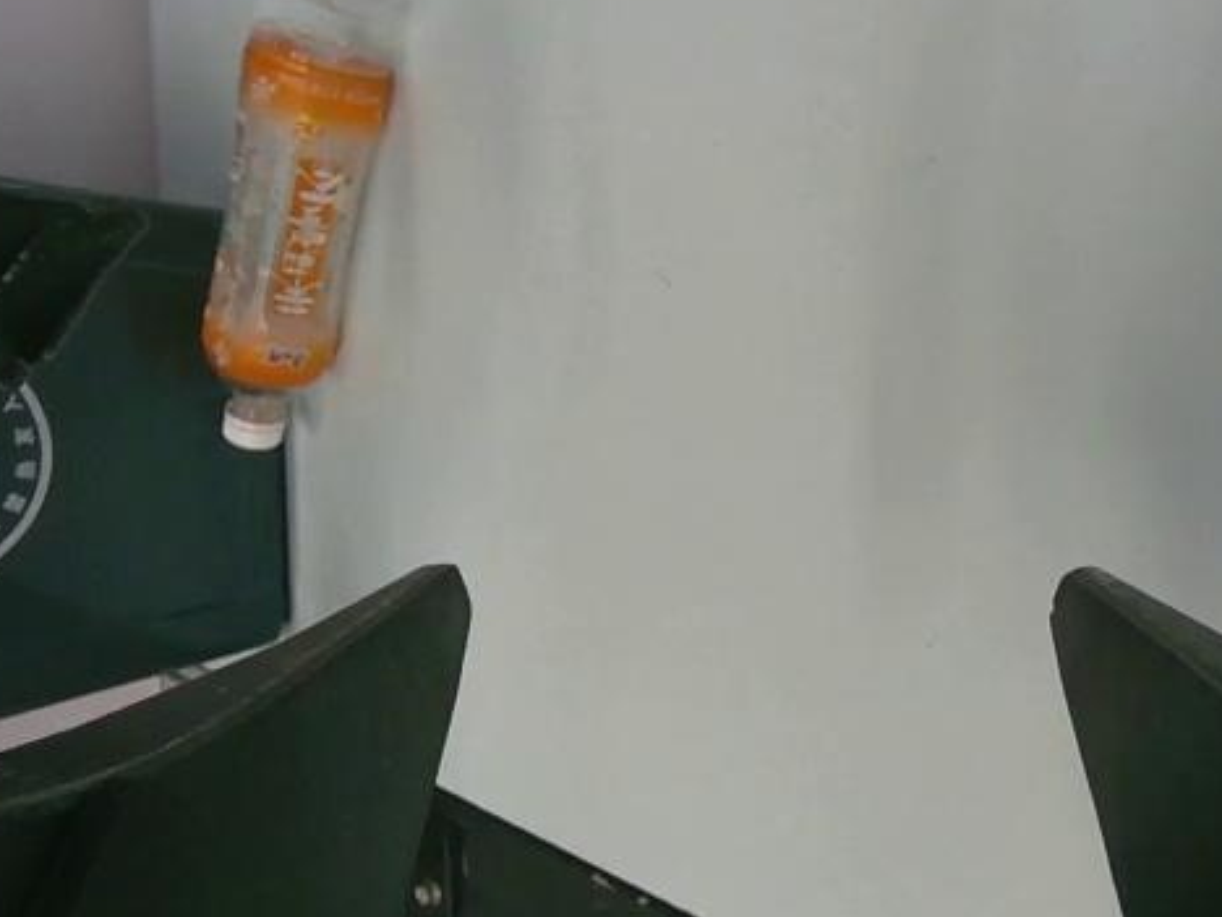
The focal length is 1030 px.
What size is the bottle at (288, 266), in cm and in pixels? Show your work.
True span ≈ 21.9 cm
Opposite edges: (261, 447), (323, 37)
Apparent span = √((323 − 261)² + (447 − 37)²) = 415 px
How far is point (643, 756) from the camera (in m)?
0.422
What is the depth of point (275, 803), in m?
0.093
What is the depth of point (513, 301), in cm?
45.2
